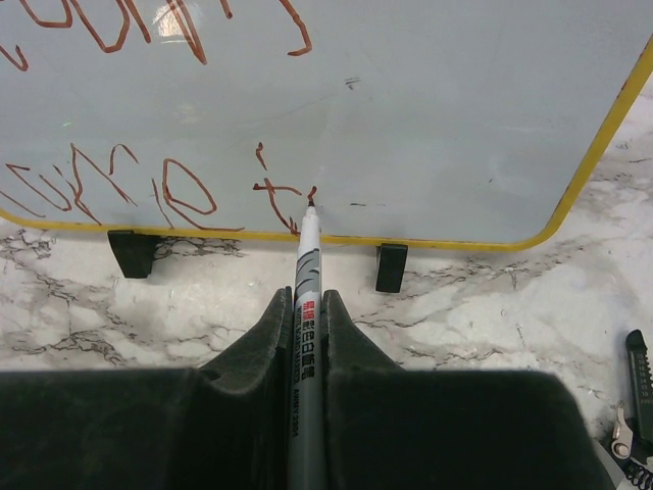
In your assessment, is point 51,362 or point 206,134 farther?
point 51,362

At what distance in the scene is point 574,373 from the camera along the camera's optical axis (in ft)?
0.668

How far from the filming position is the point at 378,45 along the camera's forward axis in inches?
5.31

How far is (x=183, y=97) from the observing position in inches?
6.08

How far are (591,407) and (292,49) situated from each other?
0.217 meters

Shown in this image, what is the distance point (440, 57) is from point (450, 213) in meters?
0.078

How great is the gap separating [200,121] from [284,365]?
114 mm

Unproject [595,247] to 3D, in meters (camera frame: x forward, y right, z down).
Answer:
(0.220, 0.148, 0.000)

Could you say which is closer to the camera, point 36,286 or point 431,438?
point 431,438

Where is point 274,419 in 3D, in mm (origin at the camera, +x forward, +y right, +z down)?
(79, -11, 34)

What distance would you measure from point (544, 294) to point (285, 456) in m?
0.178

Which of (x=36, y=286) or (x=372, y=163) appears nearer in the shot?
(x=372, y=163)

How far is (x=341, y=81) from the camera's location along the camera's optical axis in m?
0.146

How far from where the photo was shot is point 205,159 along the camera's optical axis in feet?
0.583

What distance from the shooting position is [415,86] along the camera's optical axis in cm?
14.5

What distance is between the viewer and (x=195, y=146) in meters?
0.173

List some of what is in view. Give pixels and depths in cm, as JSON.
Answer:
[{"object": "marker", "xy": [308, 244], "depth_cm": 16.1}, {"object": "whiteboard", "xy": [439, 113], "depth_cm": 15.3}]

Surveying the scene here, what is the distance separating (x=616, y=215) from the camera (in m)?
0.224
